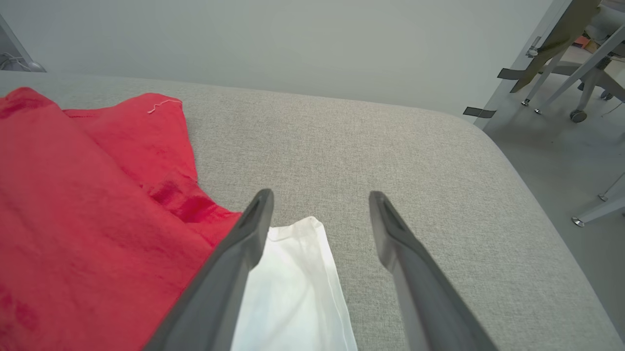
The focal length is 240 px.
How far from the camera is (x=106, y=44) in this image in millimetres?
548

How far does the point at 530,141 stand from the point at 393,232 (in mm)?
1370

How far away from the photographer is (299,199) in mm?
224

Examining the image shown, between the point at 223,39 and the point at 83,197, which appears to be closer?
the point at 83,197

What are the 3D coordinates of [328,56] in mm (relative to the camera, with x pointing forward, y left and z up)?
(492, -36, 250)

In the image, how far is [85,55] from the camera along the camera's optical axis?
1.897 feet

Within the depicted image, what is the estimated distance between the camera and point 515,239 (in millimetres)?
225

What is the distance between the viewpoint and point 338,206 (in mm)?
223

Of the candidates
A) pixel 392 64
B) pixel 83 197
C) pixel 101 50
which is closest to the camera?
pixel 83 197

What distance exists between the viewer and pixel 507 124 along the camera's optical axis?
1.118m

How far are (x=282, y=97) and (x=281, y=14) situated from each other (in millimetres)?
204

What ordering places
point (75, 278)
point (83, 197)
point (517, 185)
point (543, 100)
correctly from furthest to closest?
1. point (543, 100)
2. point (517, 185)
3. point (83, 197)
4. point (75, 278)

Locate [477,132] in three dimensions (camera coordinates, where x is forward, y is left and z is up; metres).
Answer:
(0.370, -0.261, 0.070)

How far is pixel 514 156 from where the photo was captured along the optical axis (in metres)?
0.963

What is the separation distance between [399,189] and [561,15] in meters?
0.457

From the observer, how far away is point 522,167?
916 millimetres

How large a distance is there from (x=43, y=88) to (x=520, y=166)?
135.6 centimetres

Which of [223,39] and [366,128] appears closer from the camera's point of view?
[366,128]

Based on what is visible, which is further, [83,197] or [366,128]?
[366,128]

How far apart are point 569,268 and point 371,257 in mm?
198

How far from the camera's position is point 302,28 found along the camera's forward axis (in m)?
0.460

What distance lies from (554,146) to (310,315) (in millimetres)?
1412

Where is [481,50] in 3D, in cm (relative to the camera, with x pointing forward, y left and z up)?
(43.6, -32.0, 23.7)
